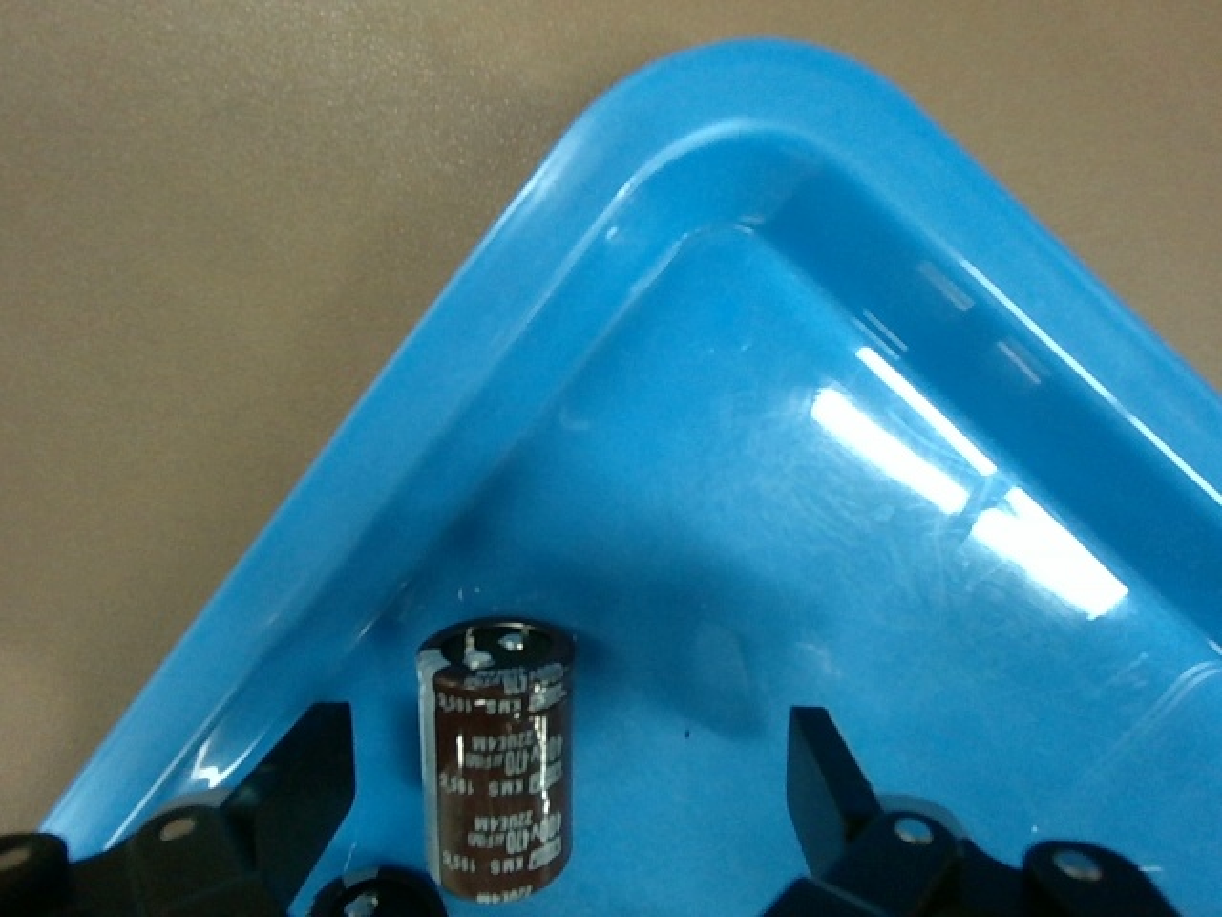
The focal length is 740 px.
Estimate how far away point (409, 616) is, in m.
0.156
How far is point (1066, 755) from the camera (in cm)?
16.1
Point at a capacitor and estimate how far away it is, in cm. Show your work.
Position in the image: (493, 673)
Endpoints: (422, 761), (569, 761)
Size in pixels = 569 - 422 = 147 px
Real size: about 2.7 cm
Distance = focal length * real size / size in pixels = 740 * 2.7 / 147 = 13.6 cm
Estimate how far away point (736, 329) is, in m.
0.143
